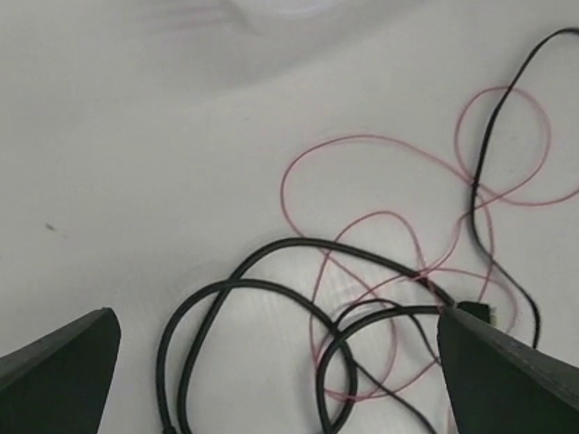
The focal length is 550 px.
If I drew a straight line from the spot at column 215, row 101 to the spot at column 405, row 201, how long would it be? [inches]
5.3 inches
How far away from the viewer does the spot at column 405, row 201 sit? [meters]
0.353 meters
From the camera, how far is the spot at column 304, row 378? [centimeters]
32.4 centimeters
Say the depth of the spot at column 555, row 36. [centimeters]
38.8 centimeters
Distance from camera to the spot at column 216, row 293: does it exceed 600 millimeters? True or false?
false
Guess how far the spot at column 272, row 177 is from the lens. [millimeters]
343 millimeters
